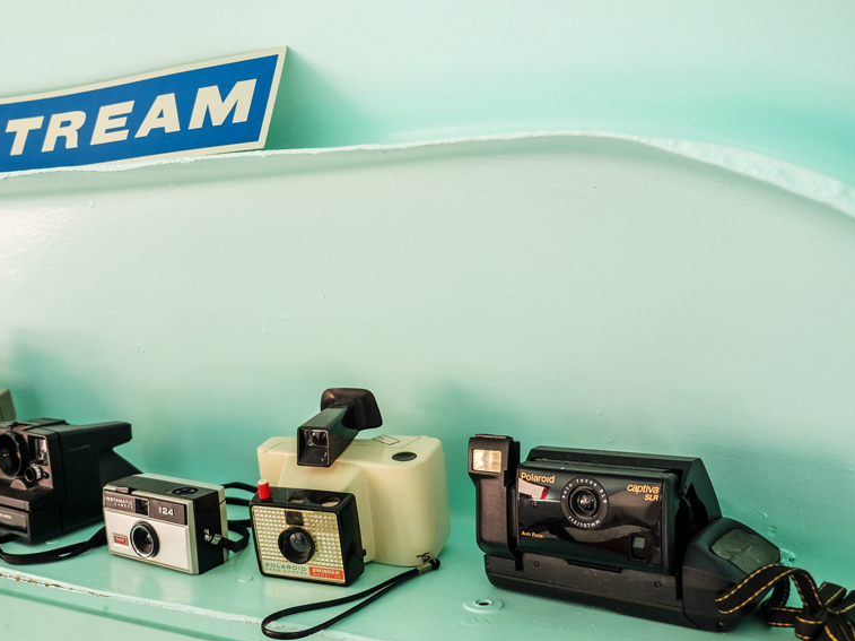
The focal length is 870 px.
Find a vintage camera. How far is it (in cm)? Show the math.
Location: (610, 531)
Endpoints: (477, 493), (777, 561)
Span in pixels = √((777 − 477)² + (561 − 493)²) = 308 px
Physical span ≈ 17.1 cm
Depth = focal length × physical span / span in pixels = 870 × 17.1 / 308 = 48.3 cm
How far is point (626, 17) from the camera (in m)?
0.536
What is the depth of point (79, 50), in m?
0.731
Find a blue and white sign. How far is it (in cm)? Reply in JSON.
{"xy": [72, 126], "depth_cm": 72.3}
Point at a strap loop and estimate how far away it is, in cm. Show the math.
Location: (343, 600)
Endpoints: (262, 632), (441, 562)
Span in pixels = √((441 − 262)² + (632 − 562)²) = 192 px
Physical span ≈ 11.7 cm
Depth = focal length × physical span / span in pixels = 870 × 11.7 / 192 = 53.0 cm
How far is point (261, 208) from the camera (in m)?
0.658
